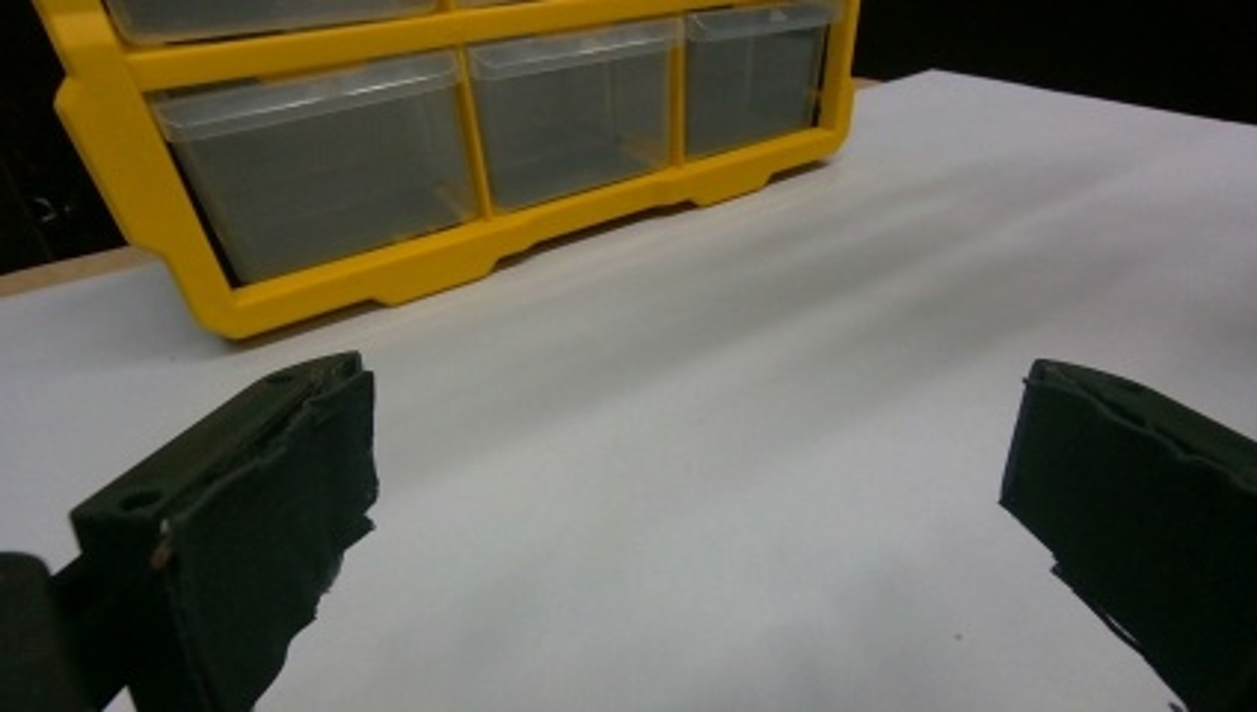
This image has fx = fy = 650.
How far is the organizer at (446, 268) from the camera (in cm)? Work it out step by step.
Actual size ~ 35.6 cm
Edge pixels: (90, 170), (793, 170)
Size in pixels = 793 - 90 = 703 px
Depth = focal length * actual size / size in pixels = 650 * 35.6 / 703 = 32.9 cm
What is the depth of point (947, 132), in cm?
49.1
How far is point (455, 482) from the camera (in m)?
0.215
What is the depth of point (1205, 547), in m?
0.063
